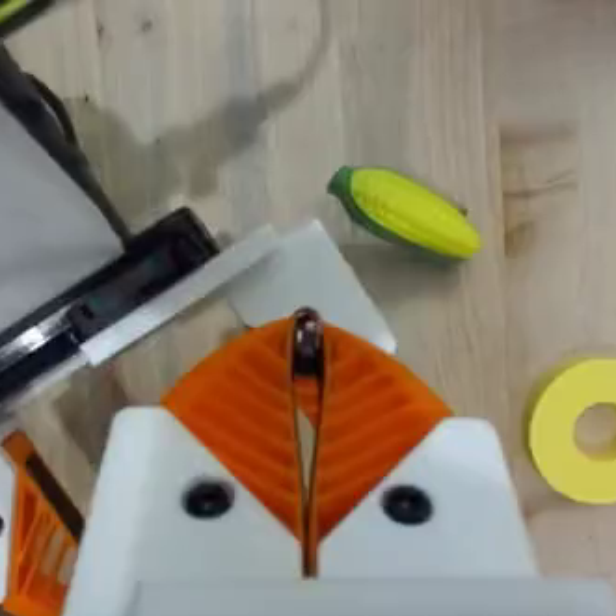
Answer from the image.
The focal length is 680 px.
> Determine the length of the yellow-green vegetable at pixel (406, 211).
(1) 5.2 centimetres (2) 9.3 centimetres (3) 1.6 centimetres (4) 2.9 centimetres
(2) 9.3 centimetres
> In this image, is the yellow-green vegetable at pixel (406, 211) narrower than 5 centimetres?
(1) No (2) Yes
(2) Yes
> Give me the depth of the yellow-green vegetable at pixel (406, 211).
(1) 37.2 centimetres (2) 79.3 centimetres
(1) 37.2 centimetres
